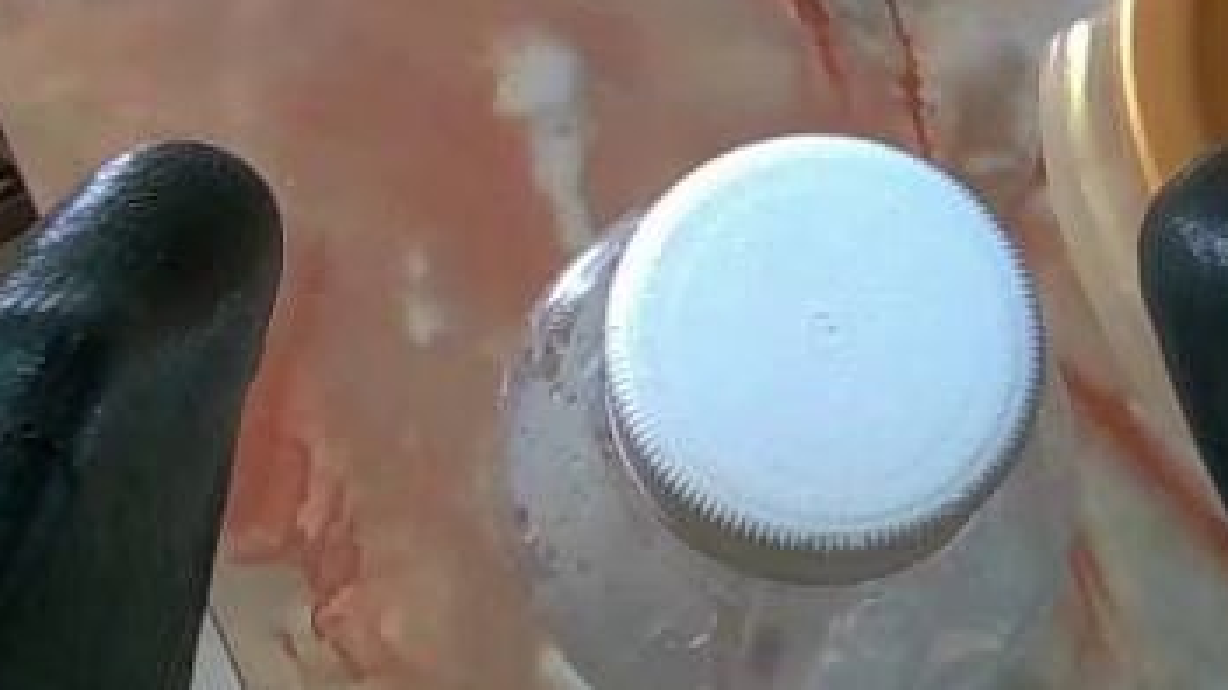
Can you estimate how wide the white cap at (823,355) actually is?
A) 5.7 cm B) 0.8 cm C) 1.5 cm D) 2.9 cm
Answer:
D
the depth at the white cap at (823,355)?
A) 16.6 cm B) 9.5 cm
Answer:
B
